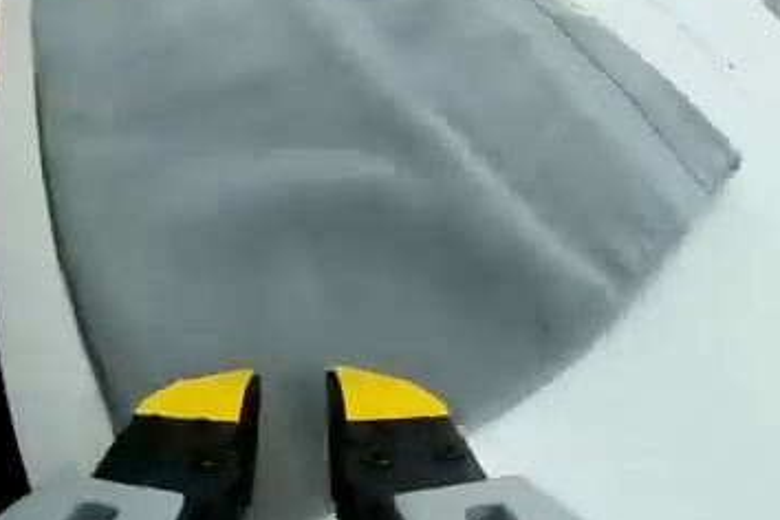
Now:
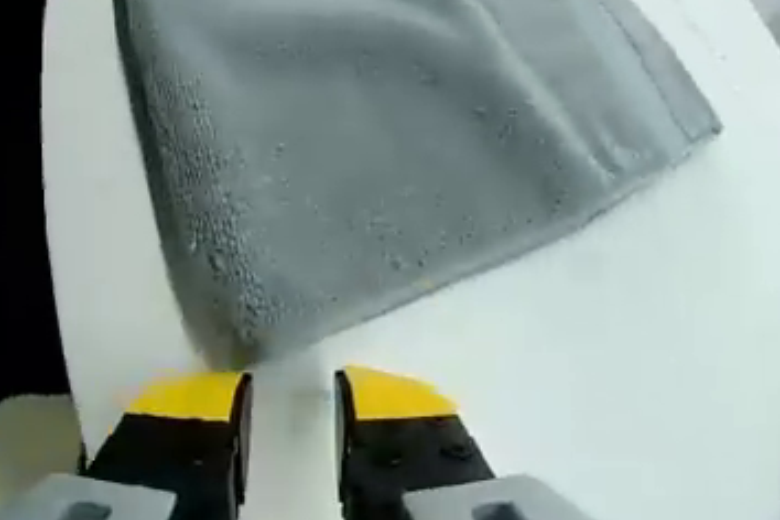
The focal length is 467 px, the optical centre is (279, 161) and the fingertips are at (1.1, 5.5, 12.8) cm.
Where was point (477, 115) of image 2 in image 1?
[452, 267]
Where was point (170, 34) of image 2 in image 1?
[100, 240]
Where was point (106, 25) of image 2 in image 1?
[41, 229]
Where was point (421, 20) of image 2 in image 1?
[382, 168]
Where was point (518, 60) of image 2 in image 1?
[498, 181]
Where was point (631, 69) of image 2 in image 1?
[633, 132]
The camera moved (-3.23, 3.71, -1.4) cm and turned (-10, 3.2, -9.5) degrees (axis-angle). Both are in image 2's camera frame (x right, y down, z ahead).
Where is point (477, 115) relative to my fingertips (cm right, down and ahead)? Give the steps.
Match in image 1: (452, 267)
Lens distortion: too large to triangulate
Depth by eye ≈ 17.7 cm
Right of the camera ≈ 8.0 cm
Down from the camera ≈ -1.9 cm
From the fingertips = (right, down, depth) − fingertips = (8.0, -1.9, 17.7) − (1.1, 5.5, 12.8) = (6.9, -7.4, 4.9) cm
Would closing now pinch that exact spot? no
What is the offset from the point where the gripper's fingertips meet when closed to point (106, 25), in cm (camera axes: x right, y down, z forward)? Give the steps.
Match in image 1: (41, 229)
Lens distortion: too large to triangulate
Depth by eye ≈ 17.2 cm
Right of the camera ≈ -6.9 cm
Down from the camera ≈ -5.5 cm
From the fingertips = (right, down, depth) − fingertips = (-6.9, -5.5, 17.2) − (1.1, 5.5, 12.8) = (-8.0, -11.0, 4.4) cm
Would closing now pinch that exact spot? no
